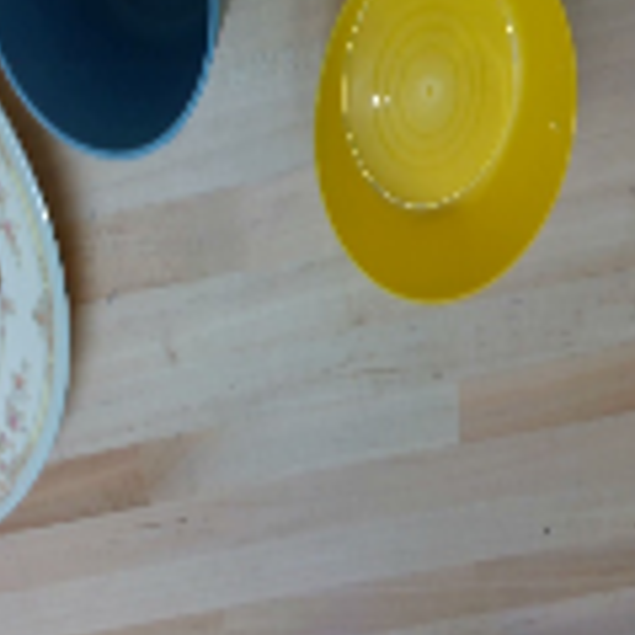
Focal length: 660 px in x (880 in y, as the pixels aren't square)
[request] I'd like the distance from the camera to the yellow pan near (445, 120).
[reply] 13.3 inches
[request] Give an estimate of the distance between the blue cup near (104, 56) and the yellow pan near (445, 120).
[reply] 6.6 inches
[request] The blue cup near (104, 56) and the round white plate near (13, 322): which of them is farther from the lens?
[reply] The round white plate
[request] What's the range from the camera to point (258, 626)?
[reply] 17.3 inches
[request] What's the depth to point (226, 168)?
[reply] 13.4 inches
